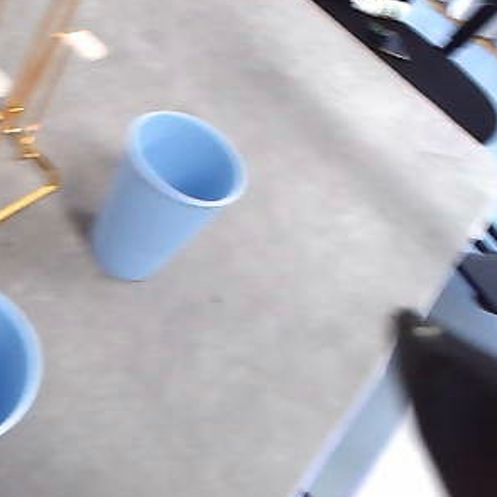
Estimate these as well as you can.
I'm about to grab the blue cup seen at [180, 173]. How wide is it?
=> Around 7.0 cm across.
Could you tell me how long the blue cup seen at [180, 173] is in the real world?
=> About 12.2 cm, I think.
